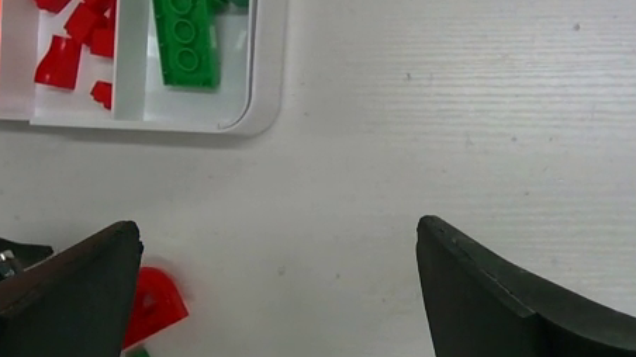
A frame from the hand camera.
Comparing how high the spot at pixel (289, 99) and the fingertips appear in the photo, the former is higher.
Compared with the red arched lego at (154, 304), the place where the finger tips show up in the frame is higher.
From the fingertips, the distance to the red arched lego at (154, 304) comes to 19.6 centimeters.
